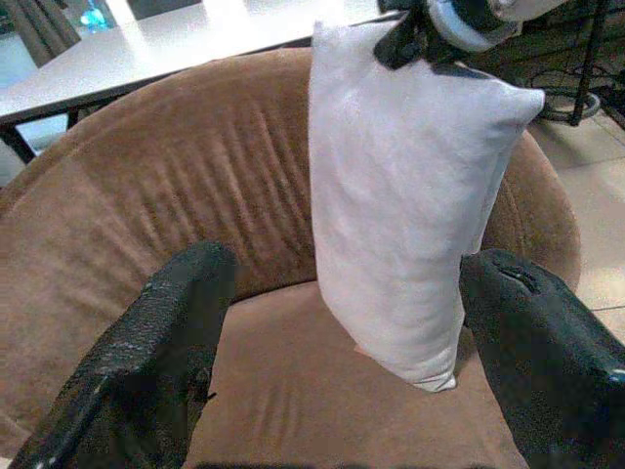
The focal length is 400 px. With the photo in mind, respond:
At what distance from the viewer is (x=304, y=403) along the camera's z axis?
0.539 meters

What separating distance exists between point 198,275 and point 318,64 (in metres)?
0.387

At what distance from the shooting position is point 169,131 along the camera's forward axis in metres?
0.628

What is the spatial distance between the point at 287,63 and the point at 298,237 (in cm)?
28.0

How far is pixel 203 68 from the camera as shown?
0.661 metres

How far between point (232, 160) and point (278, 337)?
293 mm

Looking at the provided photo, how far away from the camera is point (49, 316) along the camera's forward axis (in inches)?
21.82

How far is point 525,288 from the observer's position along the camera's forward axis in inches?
3.02

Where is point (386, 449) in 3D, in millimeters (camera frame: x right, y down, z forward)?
(83, 258, 474)

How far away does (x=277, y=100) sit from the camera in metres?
0.618

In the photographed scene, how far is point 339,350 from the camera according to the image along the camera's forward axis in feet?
1.960

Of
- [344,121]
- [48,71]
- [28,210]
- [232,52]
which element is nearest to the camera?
[344,121]

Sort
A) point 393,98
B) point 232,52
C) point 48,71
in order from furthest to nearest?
point 48,71 → point 232,52 → point 393,98

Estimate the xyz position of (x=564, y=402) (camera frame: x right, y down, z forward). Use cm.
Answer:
(3.9, 2.7, 6.3)

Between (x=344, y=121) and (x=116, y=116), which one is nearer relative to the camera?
(x=344, y=121)

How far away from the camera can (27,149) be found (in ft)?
2.963

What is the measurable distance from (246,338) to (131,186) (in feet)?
1.004

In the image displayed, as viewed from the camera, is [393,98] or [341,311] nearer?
[393,98]

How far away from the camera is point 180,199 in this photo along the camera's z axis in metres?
0.640

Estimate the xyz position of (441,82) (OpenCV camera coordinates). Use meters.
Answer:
(0.093, -0.112, 0.294)

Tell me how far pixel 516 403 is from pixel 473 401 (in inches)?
19.46

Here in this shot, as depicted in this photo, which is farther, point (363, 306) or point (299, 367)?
point (299, 367)

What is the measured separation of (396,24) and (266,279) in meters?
0.495
